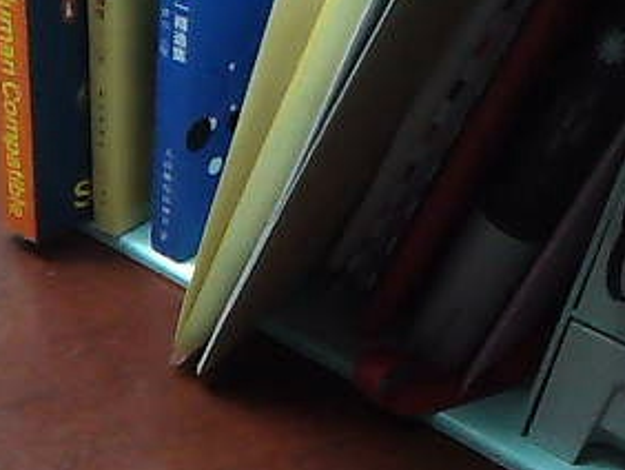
what is distance of point (134, 457) to the camera
(a) 203 millimetres
(b) 338 millimetres
(b)
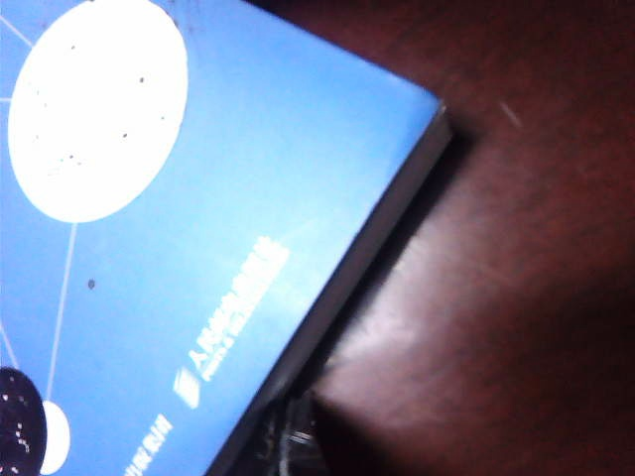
what is distance of point (192, 290) to the camera
(a) 141 millimetres
(b) 58 millimetres
(c) 91 millimetres
(c)
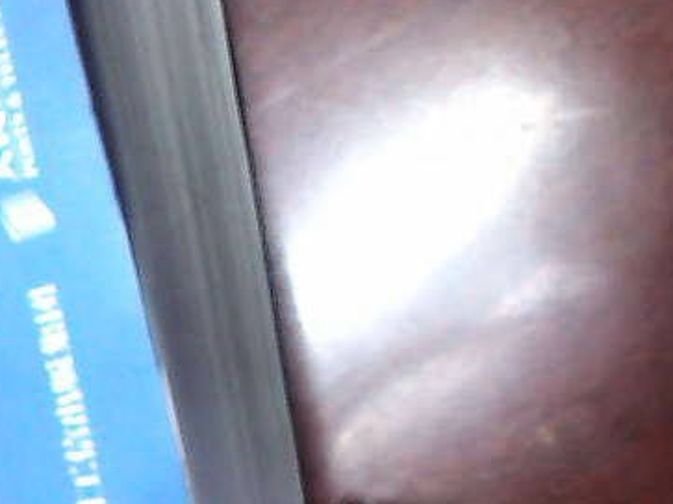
what is distance of point (325, 399) to the camera
(a) 224 millimetres
(b) 110 millimetres
(b)
